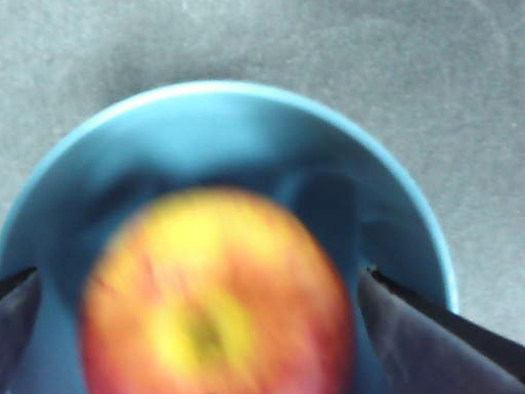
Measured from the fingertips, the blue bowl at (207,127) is 4.5cm away.
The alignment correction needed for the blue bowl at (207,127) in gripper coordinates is 0.1cm right and 4.0cm up.
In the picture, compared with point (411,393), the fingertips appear higher.
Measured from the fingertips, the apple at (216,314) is 2.6cm away.
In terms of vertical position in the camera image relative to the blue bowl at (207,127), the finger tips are further down.
